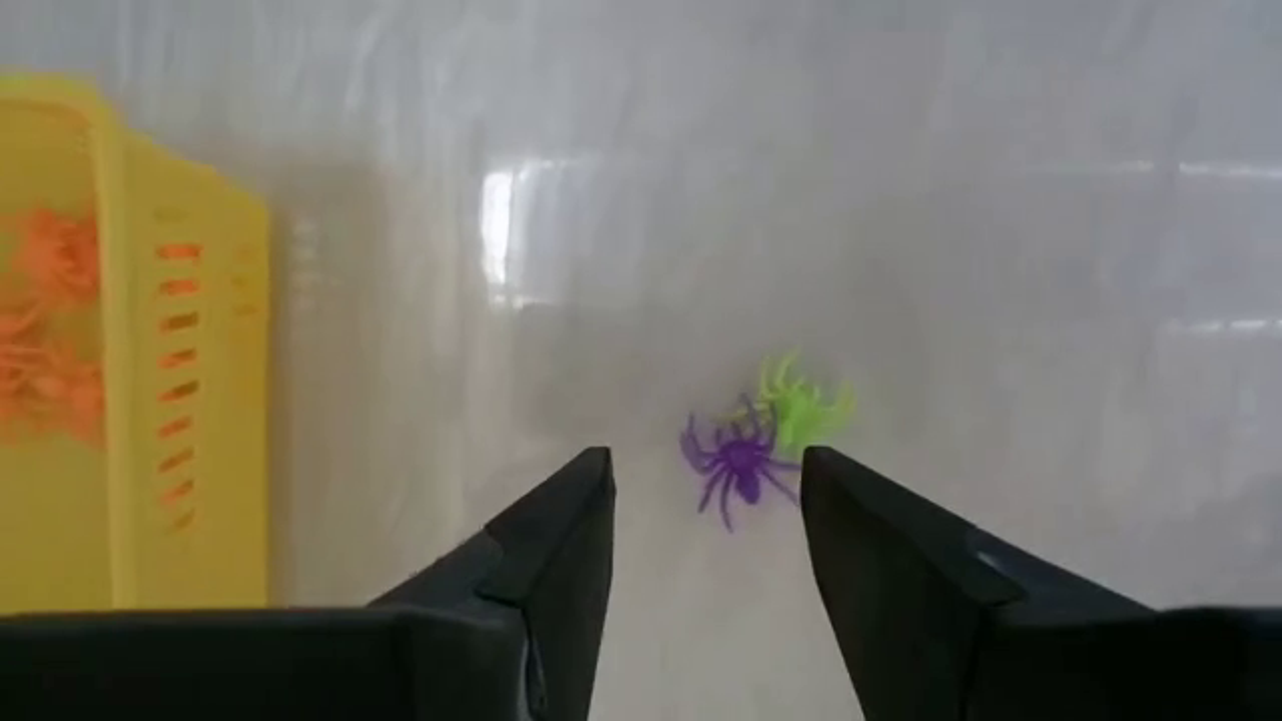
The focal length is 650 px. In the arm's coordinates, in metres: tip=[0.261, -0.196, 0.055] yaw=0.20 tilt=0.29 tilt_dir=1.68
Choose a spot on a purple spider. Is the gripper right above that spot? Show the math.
Purple spider: pixel (736, 465)
Where the gripper would land: (686, 438)
Offset right in the image ≈ 0.012 m
Offset up in the image ≈ -0.007 m
Image right, in the arm's axes = (cos(yaw), sin(yaw)) = (cos(0.20), sin(0.20)) = (0.980, 0.199)
Image up, in the arm's axes = (-sin(yaw), cos(yaw)) = (-0.199, 0.980)
Move = offset right × image right + offset up × image up = 0.012 × (0.980, 0.199) + (-0.007) × (-0.199, 0.980) = (0.013, -0.004) m
Goal = tip + move = (0.261, -0.196) + (0.013, -0.004) = (0.274, -0.200) m
Length of the move = √(0.013² + (-0.004)²) = 0.014 m
Lined up (within 0.02 m)? 0.014 < 0.02, so yes
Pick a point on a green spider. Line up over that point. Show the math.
Green spider: pixel (800, 409)
Where the gripper would land: (686, 438)
Offset right in the image ≈ 0.027 m
Offset up in the image ≈ 0.007 m
Image right, in the arm's axes = (cos(yaw), sin(yaw)) = (cos(0.20), sin(0.20)) = (0.980, 0.199)
Image up, in the arm's axes = (-sin(yaw), cos(yaw)) = (-0.199, 0.980)
Move = offset right × image right + offset up × image up = 0.027 × (0.980, 0.199) + 0.007 × (-0.199, 0.980) = (0.025, 0.012) m
Goal = tip + move = (0.261, -0.196) + (0.025, 0.012) = (0.286, -0.184) m
Length of the move = √(0.025² + 0.012²) = 0.028 m
Lined up to begin with (within 0.02 m)? 0.028 ≥ 0.02, so no
